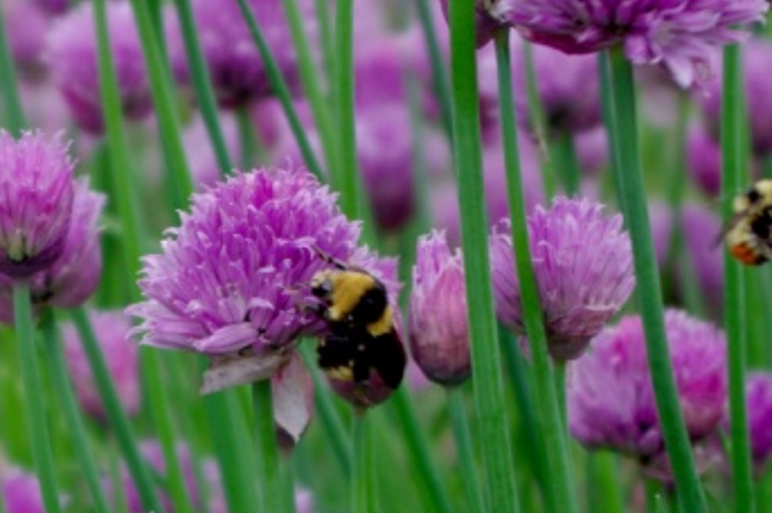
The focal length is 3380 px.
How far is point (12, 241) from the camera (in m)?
0.462
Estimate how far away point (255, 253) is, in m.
0.428
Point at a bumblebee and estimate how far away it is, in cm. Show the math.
Location: (358, 329)
Edge pixels: (331, 262), (381, 397)
Apparent size = √((381 - 331)² + (397 - 262)²) = 144 px
Actual size ≈ 1.8 cm
Distance = focal length × actual size / apparent size = 3380 × 1.8 / 144 = 42.2 cm
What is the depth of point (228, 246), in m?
0.429
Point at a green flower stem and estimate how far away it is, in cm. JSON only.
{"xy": [482, 262], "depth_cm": 42.9}
